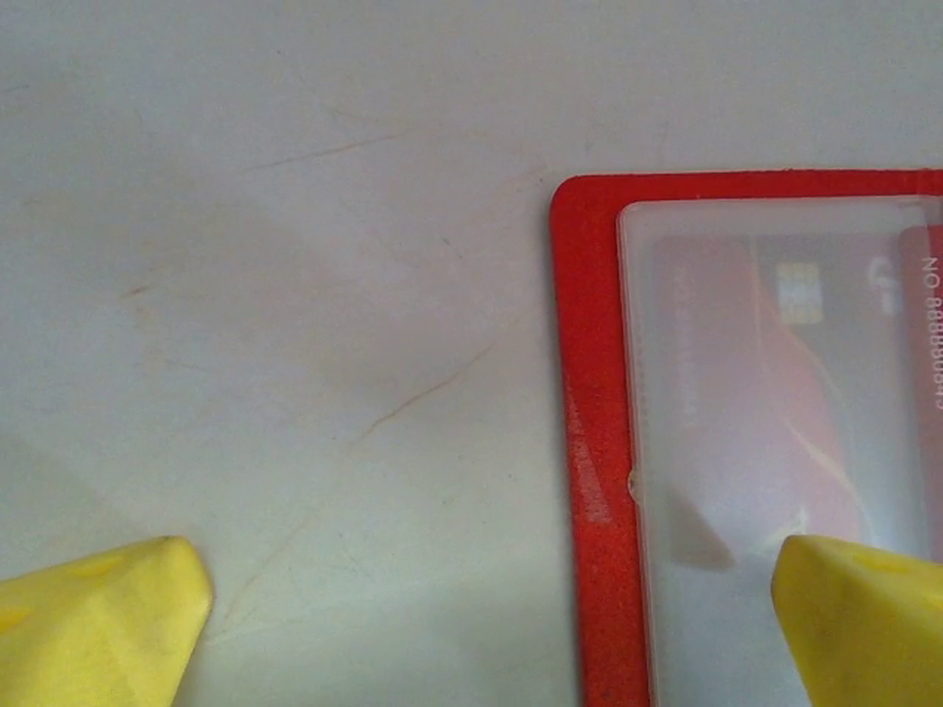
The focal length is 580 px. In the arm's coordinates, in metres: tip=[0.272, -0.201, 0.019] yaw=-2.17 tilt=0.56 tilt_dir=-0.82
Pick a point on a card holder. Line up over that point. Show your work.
Card holder: pixel (590, 442)
Spot straight below the gripper: (478, 560)
Offset right in the image ≈ 0.019 m
Offset up in the image ≈ 0.019 m
Image right, in the arm's axes = (cos(yaw), sin(yaw)) = (cos(-2.17), sin(-2.17)) = (-0.564, -0.826)
Image up, in the arm's axes = (-sin(yaw), cos(yaw)) = (0.826, -0.564)
Move = offset right · image right + offset up · image up = 0.019 · (-0.564, -0.826) + 0.019 · (0.826, -0.564) = (0.005, -0.026) m
Goal = tip + move = (0.272, -0.201) + (0.005, -0.026) = (0.277, -0.227) m
Length of the move = √(0.005² + (-0.026)²) = 0.026 m
Lined up already (within 0.02 m)? 0.026 ≥ 0.02, so no
